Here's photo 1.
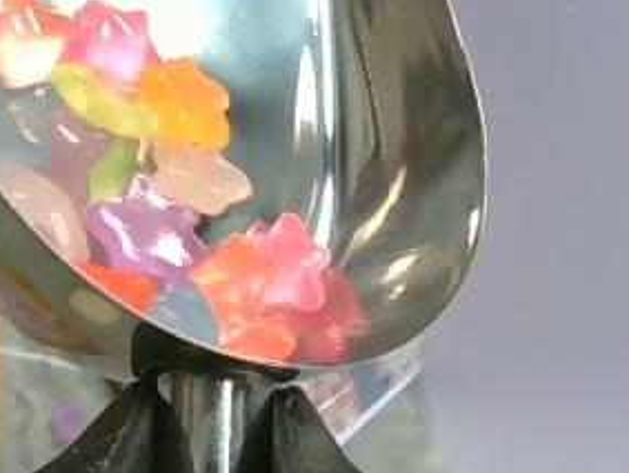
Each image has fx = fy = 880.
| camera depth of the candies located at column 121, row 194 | 15.7 centimetres |
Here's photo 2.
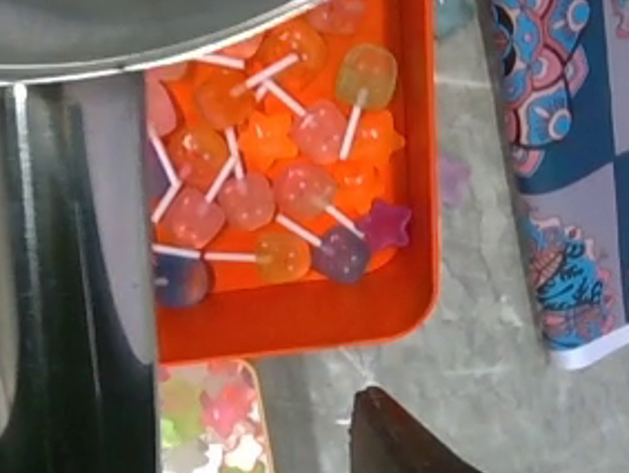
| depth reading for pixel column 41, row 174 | 8.5 centimetres |
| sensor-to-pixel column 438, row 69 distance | 32.8 centimetres |
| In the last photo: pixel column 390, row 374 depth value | 37.9 centimetres |
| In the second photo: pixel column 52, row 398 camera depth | 9.1 centimetres |
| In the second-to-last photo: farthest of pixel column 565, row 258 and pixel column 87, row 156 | Pixel column 565, row 258 |
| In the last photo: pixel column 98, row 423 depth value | 9.2 centimetres |
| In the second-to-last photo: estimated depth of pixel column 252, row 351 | 14.1 centimetres |
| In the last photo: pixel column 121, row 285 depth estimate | 9.1 centimetres |
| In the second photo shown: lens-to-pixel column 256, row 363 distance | 37.0 centimetres |
